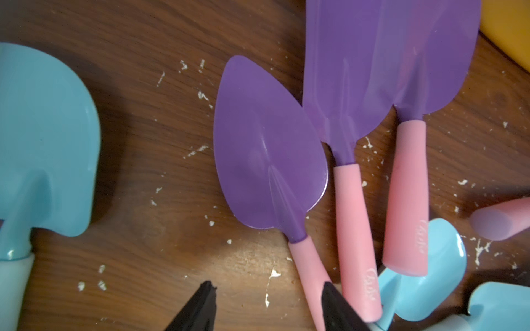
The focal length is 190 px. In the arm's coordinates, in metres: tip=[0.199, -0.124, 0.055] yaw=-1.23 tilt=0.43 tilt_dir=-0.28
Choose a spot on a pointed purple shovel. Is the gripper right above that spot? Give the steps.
Pointed purple shovel: at (266, 160)
Going straight down, the gripper lands at: (250, 243)
Offset right in the image: about 0.011 m
Offset up in the image: about 0.057 m
Image right, in the arm's axes = (cos(yaw), sin(yaw)) = (cos(-1.23), sin(-1.23)) = (0.334, -0.942)
Image up, in the arm's axes = (-sin(yaw), cos(yaw)) = (0.942, 0.334)
Move = offset right * image right + offset up * image up = 0.011 * (0.334, -0.942) + 0.057 * (0.942, 0.334) = (0.057, 0.009) m
New position = tip + move = (0.199, -0.124) + (0.057, 0.009) = (0.256, -0.115) m
Distance to move = sqrt(0.057^2 + 0.009^2) = 0.058 m
Lined up (within 0.02 m)? 0.058 >= 0.02, so no
